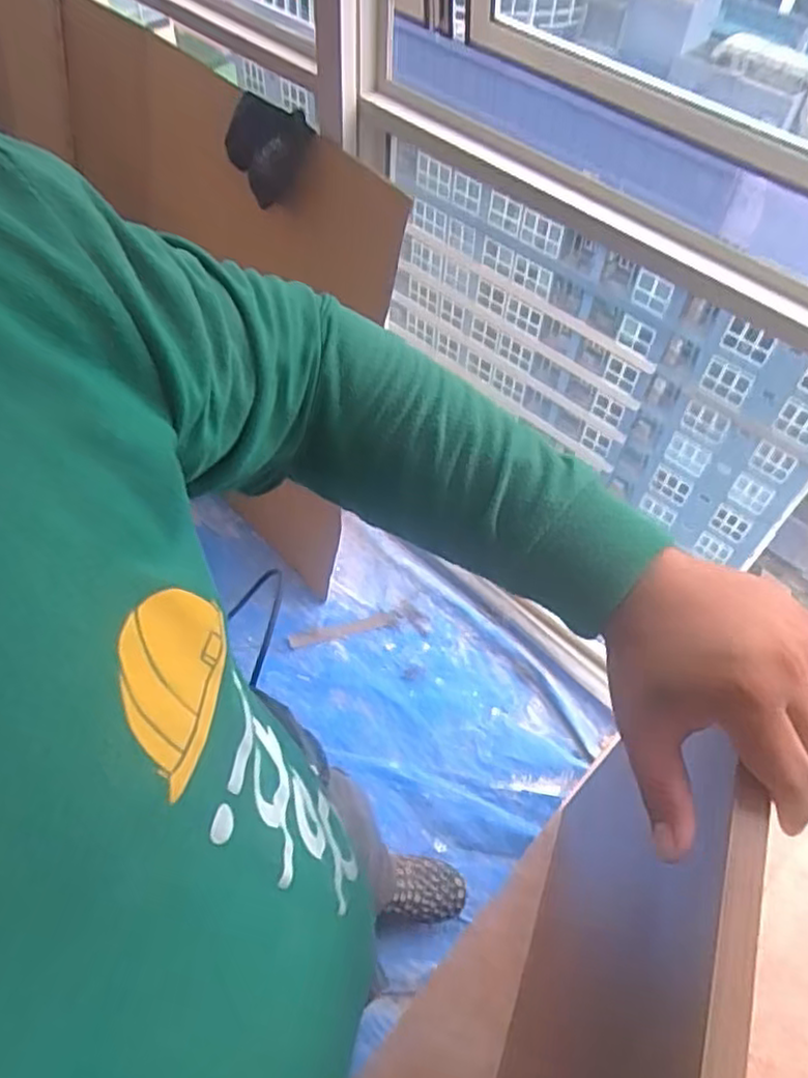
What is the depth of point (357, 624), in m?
1.609
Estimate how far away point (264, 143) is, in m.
1.222
